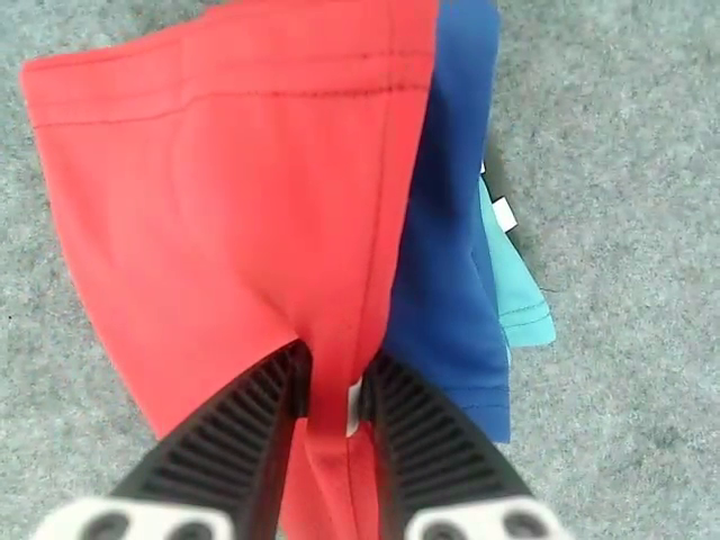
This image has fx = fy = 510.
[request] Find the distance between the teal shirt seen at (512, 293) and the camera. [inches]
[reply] 8.5 in
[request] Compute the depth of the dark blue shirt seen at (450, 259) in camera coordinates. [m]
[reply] 0.191 m
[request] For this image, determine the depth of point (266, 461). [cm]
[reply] 9.0 cm
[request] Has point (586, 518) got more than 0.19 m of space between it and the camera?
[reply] Yes
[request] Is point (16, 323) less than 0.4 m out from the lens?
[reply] Yes
